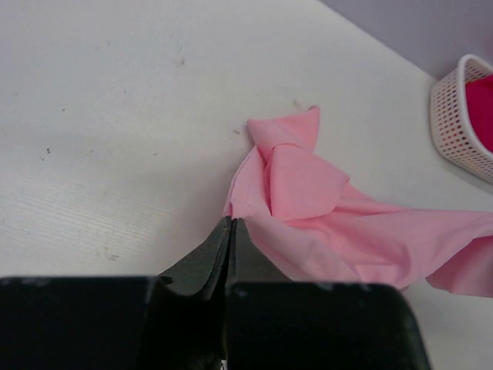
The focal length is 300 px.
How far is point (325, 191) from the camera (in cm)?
39.0
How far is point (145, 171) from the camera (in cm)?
36.6
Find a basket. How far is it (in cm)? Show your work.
Position in the image: (456, 142)
Edge pixels: (461, 58), (461, 166)
Apparent span = 166 - 58 = 108 px
Actual span ≈ 22.1 cm
Depth = focal length × actual span / apparent span = 300 × 22.1 / 108 = 61.4 cm
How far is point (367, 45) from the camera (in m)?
0.629
